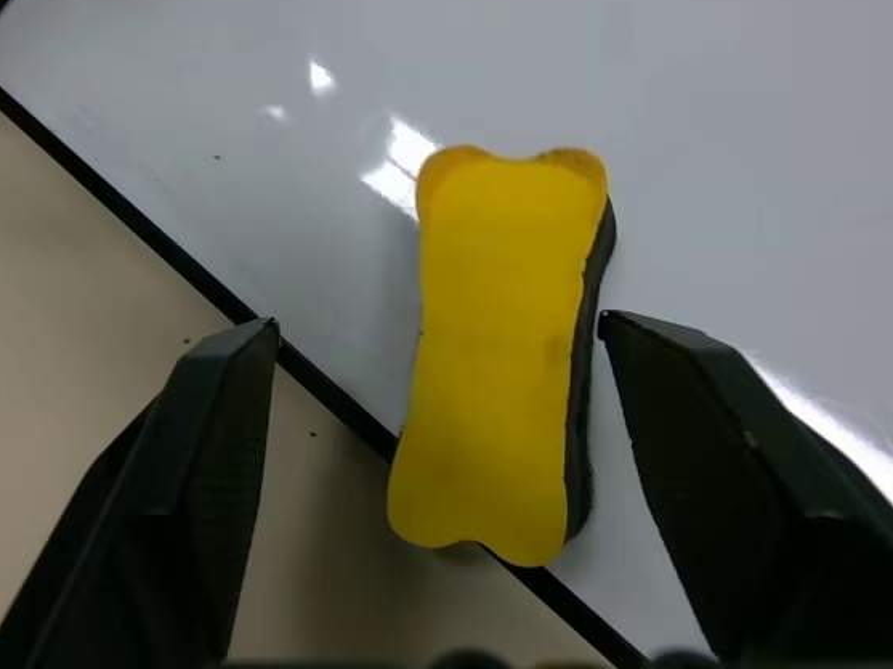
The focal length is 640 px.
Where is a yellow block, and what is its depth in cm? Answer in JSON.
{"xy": [507, 227], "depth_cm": 11.0}
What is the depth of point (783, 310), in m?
0.11
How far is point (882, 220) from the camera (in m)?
0.11
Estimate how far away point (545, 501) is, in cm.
10.2
